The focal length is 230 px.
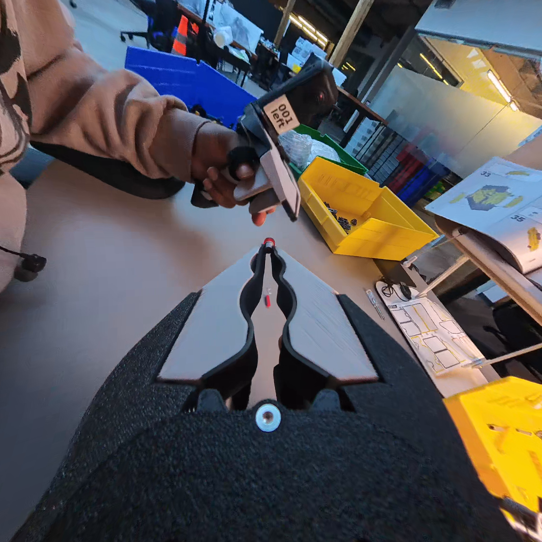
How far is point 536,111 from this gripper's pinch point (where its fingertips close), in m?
5.051

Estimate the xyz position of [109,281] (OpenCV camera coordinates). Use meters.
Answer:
(-0.153, 0.010, 0.216)

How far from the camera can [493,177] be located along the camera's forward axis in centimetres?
35.3

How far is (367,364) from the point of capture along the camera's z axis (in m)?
0.068

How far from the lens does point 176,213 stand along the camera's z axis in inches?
12.72

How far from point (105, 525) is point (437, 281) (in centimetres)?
50.9

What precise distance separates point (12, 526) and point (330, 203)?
656mm

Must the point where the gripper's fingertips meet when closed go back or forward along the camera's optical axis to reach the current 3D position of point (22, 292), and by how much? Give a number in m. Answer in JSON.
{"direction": "forward", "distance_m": 0.026}

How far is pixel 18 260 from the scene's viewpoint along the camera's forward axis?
173 millimetres

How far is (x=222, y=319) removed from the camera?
82 millimetres

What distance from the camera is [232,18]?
6.764ft

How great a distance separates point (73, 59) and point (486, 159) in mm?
4767

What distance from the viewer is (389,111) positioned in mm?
4906

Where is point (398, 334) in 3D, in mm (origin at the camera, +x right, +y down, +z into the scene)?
(213, 105, 380)

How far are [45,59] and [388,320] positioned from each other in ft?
1.811

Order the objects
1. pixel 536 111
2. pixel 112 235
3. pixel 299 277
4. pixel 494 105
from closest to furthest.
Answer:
pixel 299 277
pixel 112 235
pixel 536 111
pixel 494 105

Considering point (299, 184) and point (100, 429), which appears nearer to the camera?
point (100, 429)

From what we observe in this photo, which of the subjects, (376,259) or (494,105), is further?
(494,105)

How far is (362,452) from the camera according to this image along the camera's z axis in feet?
0.152

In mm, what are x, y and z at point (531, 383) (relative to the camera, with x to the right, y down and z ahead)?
(287, 124, 250)

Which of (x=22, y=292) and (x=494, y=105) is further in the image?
(x=494, y=105)

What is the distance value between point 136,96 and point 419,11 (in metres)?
7.543

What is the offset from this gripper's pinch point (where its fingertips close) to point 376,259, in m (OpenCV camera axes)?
(0.252, -0.012, 0.390)

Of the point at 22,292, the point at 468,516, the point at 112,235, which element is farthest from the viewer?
the point at 112,235

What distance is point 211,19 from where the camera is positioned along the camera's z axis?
2.055 metres

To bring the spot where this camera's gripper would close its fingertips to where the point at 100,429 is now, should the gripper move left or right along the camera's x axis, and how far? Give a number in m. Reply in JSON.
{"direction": "left", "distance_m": 0.040}

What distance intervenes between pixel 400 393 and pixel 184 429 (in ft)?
0.178
